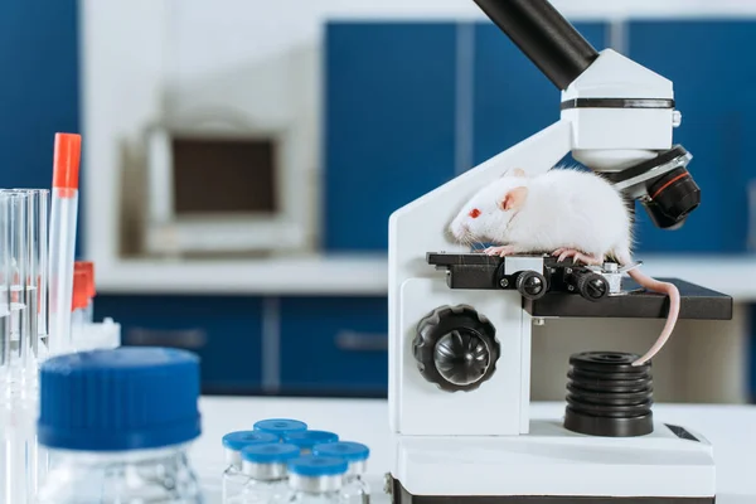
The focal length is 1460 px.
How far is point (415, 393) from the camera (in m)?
0.616
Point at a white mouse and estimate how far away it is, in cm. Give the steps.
Location: (560, 224)
Edge pixels: (479, 192), (678, 292)
Apparent span = √((678 − 479)² + (292 − 192)²) = 223 px
Real span ≈ 9.4 cm
Distance = focal length × real span ÷ apparent span = 1460 × 9.4 ÷ 223 = 61.5 cm
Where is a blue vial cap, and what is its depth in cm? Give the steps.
Location: (119, 400)
Edge pixels: (39, 406), (198, 392)
Apparent span = √((198 − 39)² + (406 − 392)²) = 160 px
Real span ≈ 5.2 cm
Distance = focal length × real span ÷ apparent span = 1460 × 5.2 ÷ 160 = 47.5 cm
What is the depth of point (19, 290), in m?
0.577
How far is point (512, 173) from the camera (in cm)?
62.8
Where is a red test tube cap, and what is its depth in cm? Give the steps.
Location: (67, 160)
Edge pixels: (64, 188), (68, 134)
Apparent span = √((68 − 64)² + (188 − 134)²) = 54 px
Real span ≈ 2.1 cm
Distance = focal length × real span ÷ apparent span = 1460 × 2.1 ÷ 54 = 56.8 cm
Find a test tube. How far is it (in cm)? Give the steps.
Location: (63, 240)
Edge pixels: (58, 353), (68, 134)
Apparent span = √((68 − 58)² + (353 − 134)²) = 219 px
Real span ≈ 8.9 cm
Distance = focal length × real span ÷ apparent span = 1460 × 8.9 ÷ 219 = 59.3 cm
